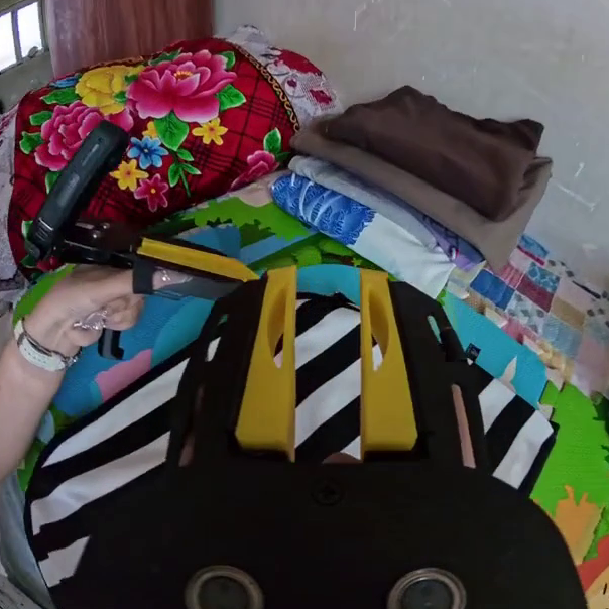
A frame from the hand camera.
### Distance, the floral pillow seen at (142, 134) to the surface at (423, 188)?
59.4 cm

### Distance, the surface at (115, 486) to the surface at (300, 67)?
96.2 cm

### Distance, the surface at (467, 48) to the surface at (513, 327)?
59.7 cm

